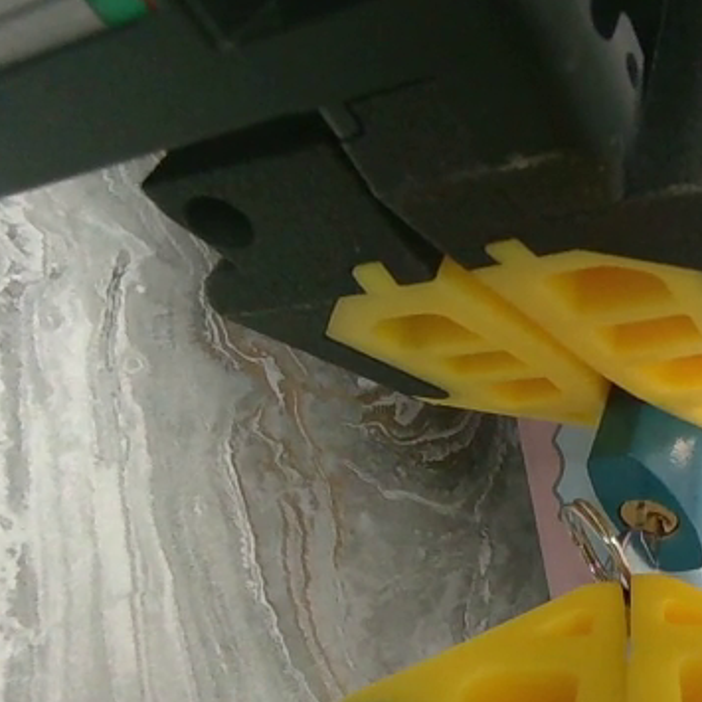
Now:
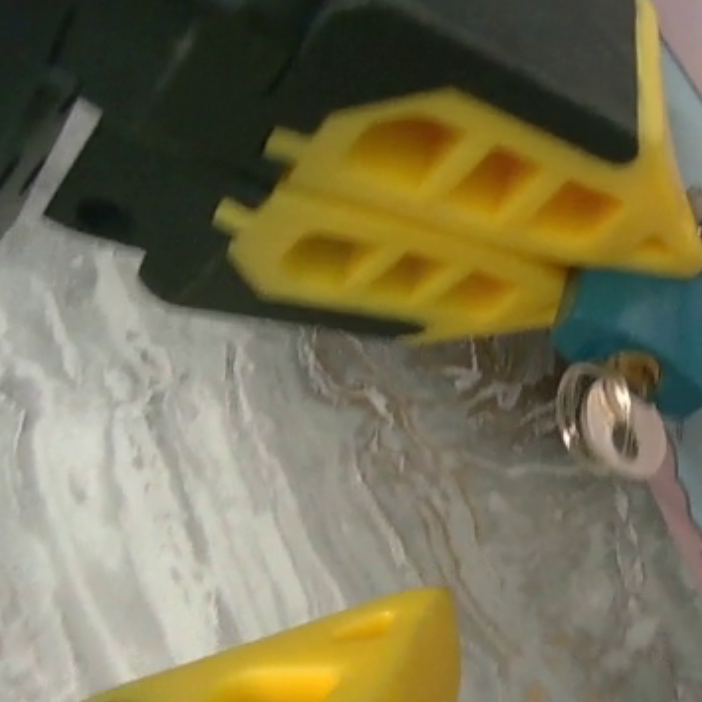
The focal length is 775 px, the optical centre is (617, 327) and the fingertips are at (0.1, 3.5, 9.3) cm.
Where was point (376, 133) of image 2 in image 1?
[593, 272]
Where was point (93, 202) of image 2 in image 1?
[219, 205]
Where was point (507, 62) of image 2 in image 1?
out of view
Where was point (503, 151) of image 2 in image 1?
[684, 319]
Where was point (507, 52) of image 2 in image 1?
out of view
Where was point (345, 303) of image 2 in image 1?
[397, 359]
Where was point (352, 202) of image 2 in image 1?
[506, 306]
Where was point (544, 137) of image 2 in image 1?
out of view
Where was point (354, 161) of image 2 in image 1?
[549, 281]
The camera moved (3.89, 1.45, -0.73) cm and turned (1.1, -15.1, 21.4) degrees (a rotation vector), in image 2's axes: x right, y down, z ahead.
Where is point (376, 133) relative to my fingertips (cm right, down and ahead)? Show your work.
Same point in image 1: (593, 272)
Lens distortion: small
Corrected for the turn = (593, 272) rotated by (-1.1, 15.1, -21.4) degrees = (779, 260)
Parallax in x = 779 − 376 = 403 px
Pixels from centre = 779 − 617 = 162 px
Depth = (focal length × move right − pixels from centre × move ahead) ÷ parallax = (775 × 3.89 − 162 × (-0.73)) ÷ 403 = (3014.75 − (-118.26)) ÷ 403 = 3133.01 ÷ 403 = 7.8 cm
Right of the camera = (x − centre x) × depth ÷ focal length = (376 − 617) × 7.8 ÷ 775 = -2.4 cm
Down from the camera = (y − centre y) × depth ÷ focal length = (133 − 327) × 7.8 ÷ 775 = -2.0 cm
Offset = (right, down, depth) − fingertips = (-2.4, -2.0, 7.8) − (0.1, 3.5, 9.3) = (-2.5, -5.5, -1.5) cm
Between the fingers? no
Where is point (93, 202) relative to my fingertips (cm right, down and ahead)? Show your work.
Same point in image 1: (219, 205)
Lens distortion: small
Corrected for the turn = (219, 205) rotated by (-1.1, 15.1, -21.4) degrees = (435, 334)
Parallax in x = 435 − 93 = 342 px
Pixels from centre = 435 − 617 = -182 px
Depth = (focal length × move right − pixels from centre × move ahead) ÷ parallax = (775 × 3.89 − (-182) × (-0.73)) ÷ 342 = (3014.75 − 132.86) ÷ 342 = 2881.89 ÷ 342 = 8.4 cm
Right of the camera = (x − centre x) × depth ÷ focal length = (93 − 617) × 8.4 ÷ 775 = -5.7 cm
Down from the camera = (y − centre y) × depth ÷ focal length = (202 − 327) × 8.4 ÷ 775 = -1.4 cm
Offset = (right, down, depth) − fingertips = (-5.7, -1.4, 8.4) − (0.1, 3.5, 9.3) = (-5.8, -4.9, -0.9) cm
Between the fingers? no
